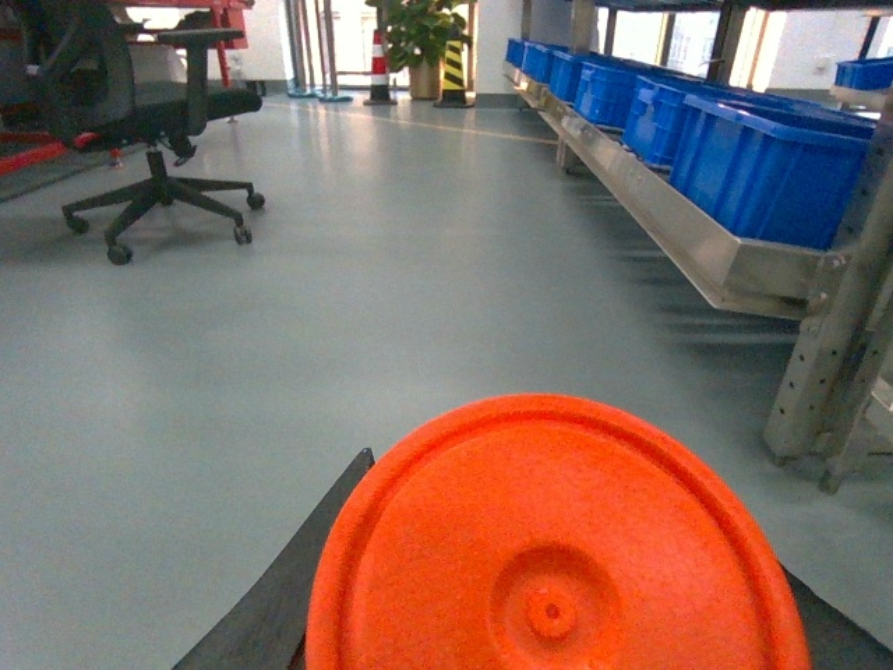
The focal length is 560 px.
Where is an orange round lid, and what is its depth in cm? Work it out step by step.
Pixel: (558, 557)
Endpoints: (331, 531), (759, 531)
Apparent span = 759 - 331 = 428 px
Real span: about 5.1 cm
Distance from the camera = focal length * real span / apparent span = 560 * 5.1 / 428 = 6.7 cm
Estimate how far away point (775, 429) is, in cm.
92.9
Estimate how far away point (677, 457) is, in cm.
6.8
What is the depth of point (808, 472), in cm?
93.7
